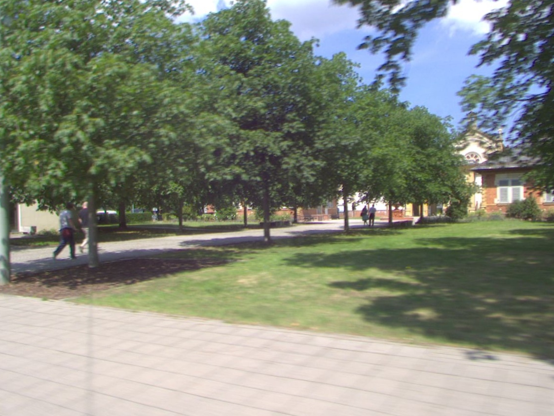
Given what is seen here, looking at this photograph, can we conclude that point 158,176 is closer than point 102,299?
No

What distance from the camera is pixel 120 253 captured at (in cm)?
1644

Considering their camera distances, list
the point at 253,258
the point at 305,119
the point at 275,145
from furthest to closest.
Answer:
the point at 305,119 > the point at 275,145 > the point at 253,258

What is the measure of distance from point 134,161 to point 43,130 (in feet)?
8.42

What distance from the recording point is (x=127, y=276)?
10646mm

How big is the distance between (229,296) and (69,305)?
245 cm

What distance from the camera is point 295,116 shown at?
16632 mm

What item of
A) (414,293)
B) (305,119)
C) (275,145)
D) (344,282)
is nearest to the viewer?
(414,293)

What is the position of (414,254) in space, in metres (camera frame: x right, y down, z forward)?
(3.74, 1.22, 13.47)

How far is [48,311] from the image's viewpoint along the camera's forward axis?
6.87 metres

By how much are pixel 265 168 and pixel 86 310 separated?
10.1 m

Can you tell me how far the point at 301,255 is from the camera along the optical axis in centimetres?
1342

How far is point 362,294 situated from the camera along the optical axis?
7.48 meters

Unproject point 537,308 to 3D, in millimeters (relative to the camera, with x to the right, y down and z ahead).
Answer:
(3249, 1211, 6224)

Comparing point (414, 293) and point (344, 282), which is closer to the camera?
point (414, 293)

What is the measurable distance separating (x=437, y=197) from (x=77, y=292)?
2821 cm

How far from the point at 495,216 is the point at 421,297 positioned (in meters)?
40.5

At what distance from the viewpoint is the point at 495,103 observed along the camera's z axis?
13.2m

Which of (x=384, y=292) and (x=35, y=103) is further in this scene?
(x=35, y=103)

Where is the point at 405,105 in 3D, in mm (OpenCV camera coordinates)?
(2338, -1803, 9081)

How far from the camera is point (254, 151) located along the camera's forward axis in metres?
17.5

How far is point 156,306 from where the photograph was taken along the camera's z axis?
6.92 metres

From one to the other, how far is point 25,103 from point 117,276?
393 cm
